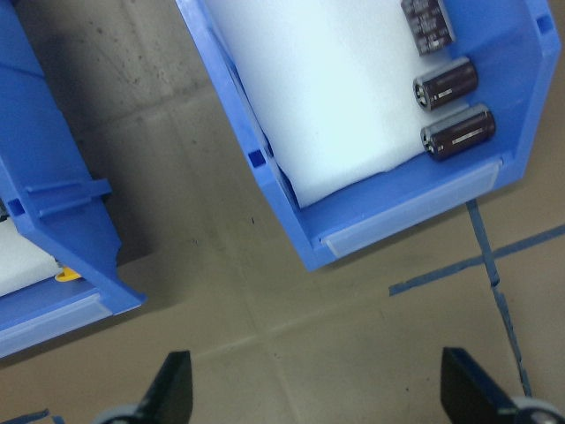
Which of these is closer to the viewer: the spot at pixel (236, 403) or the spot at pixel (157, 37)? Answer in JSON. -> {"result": "spot at pixel (157, 37)"}
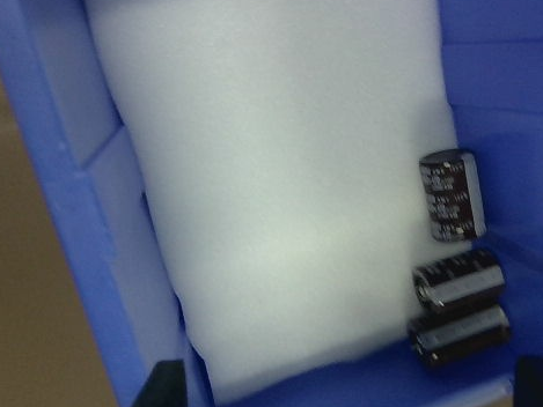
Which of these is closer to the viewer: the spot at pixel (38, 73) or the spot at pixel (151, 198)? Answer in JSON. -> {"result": "spot at pixel (38, 73)"}
